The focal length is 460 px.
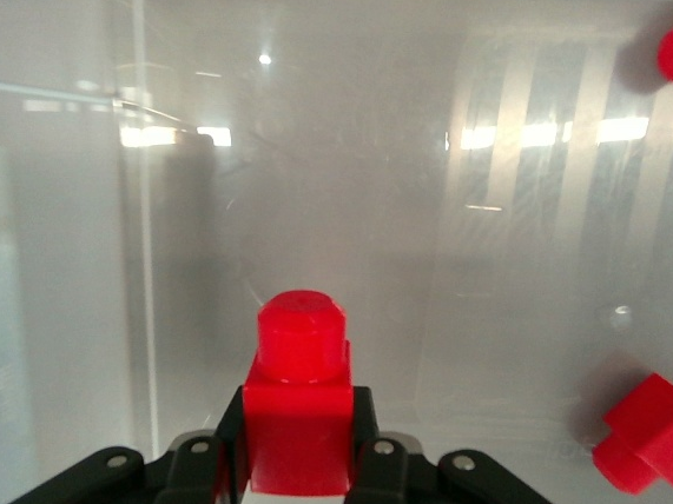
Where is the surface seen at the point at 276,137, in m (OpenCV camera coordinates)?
(-0.029, -0.056, 0.223)

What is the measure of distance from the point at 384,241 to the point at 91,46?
0.559 feet

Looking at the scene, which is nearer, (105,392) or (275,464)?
(275,464)

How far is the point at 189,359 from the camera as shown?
249mm

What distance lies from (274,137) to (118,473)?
0.528 ft

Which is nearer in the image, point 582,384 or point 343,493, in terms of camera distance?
point 343,493

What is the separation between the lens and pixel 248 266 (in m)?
0.237

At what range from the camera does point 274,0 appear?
0.210m

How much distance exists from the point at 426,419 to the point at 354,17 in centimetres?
21.0

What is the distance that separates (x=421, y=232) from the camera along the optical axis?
23.0cm

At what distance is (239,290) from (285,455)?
4.65 inches

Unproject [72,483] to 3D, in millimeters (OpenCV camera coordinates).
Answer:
(-60, 53, 101)

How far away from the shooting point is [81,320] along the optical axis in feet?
0.793

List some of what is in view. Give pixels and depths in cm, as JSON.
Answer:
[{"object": "red block", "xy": [299, 402], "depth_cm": 13.2}]

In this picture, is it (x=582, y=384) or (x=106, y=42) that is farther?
(x=582, y=384)

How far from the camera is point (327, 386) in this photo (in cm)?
13.3

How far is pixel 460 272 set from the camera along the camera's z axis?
234 millimetres

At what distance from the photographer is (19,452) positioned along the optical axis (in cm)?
21.9
